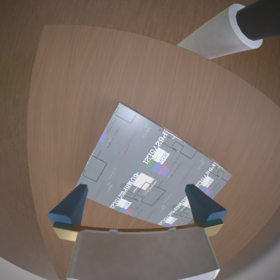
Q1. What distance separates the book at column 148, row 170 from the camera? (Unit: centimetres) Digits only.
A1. 21.9

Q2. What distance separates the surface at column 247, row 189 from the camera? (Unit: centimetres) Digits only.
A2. 30.1

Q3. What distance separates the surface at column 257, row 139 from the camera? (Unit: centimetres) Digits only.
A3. 25.3

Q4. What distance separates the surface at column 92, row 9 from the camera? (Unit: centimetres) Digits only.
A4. 61.2

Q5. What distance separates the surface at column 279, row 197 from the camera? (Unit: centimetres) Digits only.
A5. 35.6

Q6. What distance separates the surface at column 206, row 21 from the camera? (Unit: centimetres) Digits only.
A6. 68.3

